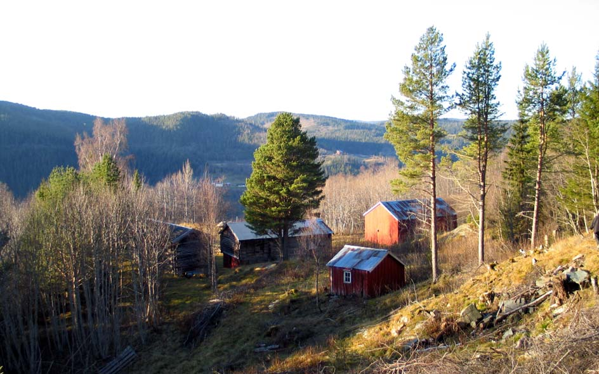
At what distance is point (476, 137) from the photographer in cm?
2305

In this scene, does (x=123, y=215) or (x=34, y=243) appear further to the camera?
(x=123, y=215)

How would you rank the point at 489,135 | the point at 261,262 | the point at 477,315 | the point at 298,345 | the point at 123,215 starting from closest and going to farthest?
1. the point at 477,315
2. the point at 298,345
3. the point at 489,135
4. the point at 123,215
5. the point at 261,262

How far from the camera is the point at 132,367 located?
23141mm

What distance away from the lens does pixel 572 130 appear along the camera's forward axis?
2347cm

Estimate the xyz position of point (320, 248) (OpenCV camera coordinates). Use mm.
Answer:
(1637, 4910, 32375)

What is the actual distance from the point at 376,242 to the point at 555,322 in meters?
34.5

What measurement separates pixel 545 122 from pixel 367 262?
1302cm

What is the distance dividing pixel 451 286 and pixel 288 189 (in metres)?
15.8

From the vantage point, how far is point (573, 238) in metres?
18.6

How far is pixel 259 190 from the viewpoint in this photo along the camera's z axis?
109 ft

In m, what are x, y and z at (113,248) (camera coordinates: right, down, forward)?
(-13.33, 4.40, 29.30)

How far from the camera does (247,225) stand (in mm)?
37344

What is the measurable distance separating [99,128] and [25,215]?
29.4 metres

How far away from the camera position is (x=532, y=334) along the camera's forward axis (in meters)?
10.6

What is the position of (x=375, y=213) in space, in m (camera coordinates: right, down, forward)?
(8.49, 2.95, 45.66)

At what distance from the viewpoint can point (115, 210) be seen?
26594 millimetres

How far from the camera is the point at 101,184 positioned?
3622cm

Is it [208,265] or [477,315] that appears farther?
[208,265]

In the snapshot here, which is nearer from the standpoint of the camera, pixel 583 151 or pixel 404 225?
pixel 583 151

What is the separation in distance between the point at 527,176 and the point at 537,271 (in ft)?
50.8

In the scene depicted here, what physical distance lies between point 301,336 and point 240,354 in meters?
3.12

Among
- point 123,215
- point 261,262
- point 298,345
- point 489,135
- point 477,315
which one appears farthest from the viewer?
point 261,262
